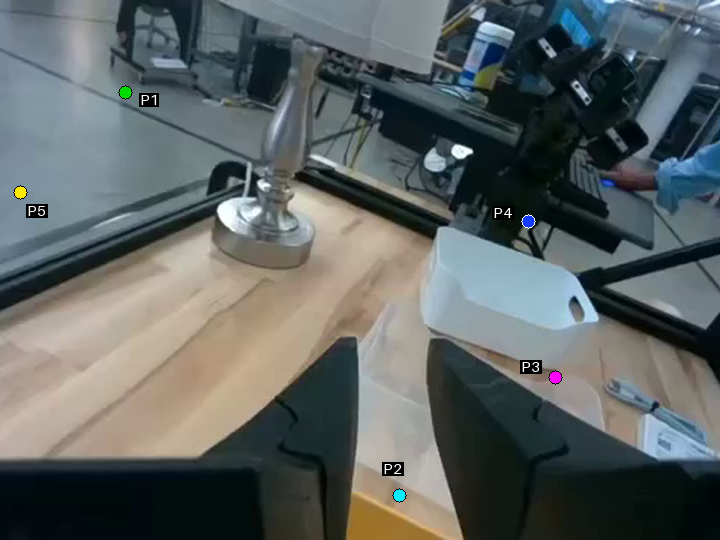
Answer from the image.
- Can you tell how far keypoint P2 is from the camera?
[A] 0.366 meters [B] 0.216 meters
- [A]
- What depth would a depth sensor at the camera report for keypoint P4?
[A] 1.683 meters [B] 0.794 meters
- [B]
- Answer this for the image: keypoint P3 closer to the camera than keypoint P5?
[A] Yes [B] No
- [A]
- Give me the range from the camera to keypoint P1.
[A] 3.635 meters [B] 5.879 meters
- [A]
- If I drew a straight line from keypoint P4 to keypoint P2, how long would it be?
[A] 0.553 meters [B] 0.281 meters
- [A]
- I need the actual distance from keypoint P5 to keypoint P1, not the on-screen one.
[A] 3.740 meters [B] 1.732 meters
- [B]
